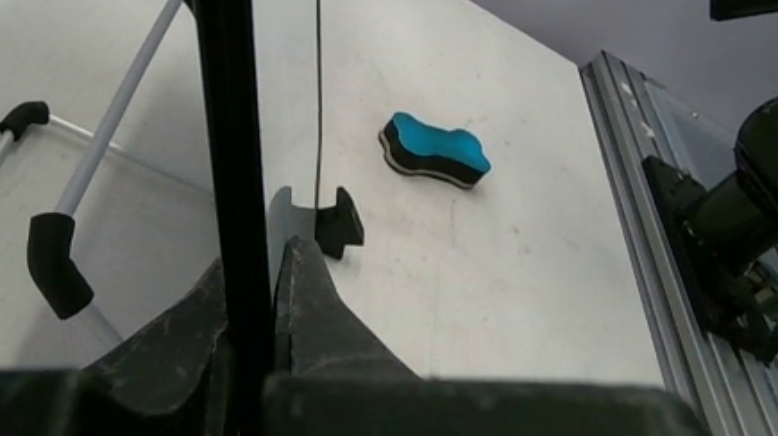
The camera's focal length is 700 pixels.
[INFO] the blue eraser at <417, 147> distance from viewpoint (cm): 43.1
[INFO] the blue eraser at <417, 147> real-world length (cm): 7.6
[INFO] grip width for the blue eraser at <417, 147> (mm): 32
